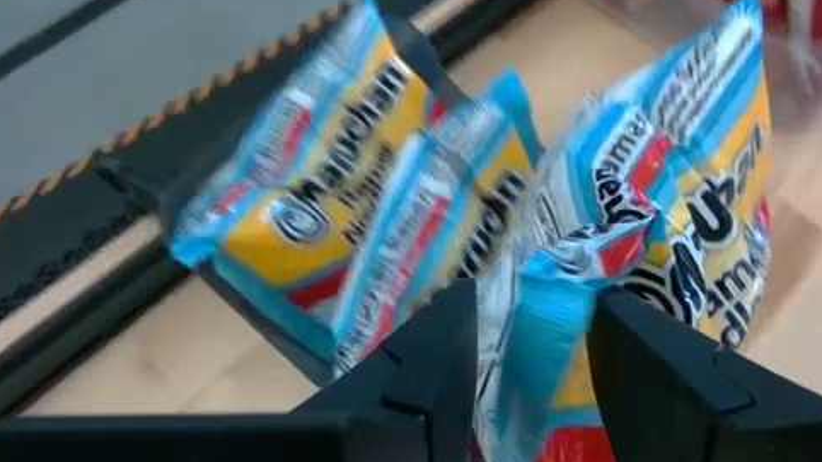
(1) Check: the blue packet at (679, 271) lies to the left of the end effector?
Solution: No.
